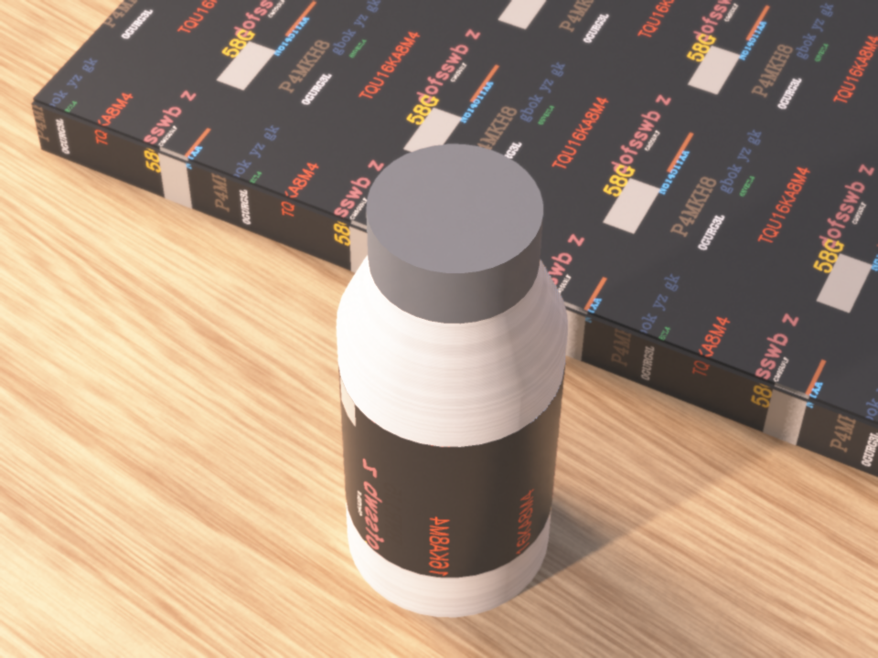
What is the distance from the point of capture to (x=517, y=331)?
32.8 cm

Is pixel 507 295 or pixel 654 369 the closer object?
pixel 507 295

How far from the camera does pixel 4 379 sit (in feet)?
1.385

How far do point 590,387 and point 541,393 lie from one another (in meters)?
0.085

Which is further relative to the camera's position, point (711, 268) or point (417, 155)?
point (711, 268)

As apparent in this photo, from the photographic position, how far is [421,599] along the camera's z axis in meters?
0.380

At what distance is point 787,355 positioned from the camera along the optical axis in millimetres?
407

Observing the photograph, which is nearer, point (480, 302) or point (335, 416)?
point (480, 302)

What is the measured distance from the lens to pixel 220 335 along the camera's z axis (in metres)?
0.431

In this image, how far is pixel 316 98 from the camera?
0.456 meters

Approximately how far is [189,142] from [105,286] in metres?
0.039

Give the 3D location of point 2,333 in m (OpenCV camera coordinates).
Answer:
(-0.099, 0.001, 0.431)

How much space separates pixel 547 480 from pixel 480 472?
0.025m

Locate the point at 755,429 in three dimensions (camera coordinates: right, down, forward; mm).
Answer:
(69, 22, 415)

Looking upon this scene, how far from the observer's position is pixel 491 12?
0.476m

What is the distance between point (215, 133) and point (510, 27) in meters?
0.080

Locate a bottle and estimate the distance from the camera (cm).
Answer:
(451, 383), 32.9 cm

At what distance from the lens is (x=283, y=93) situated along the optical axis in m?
0.457
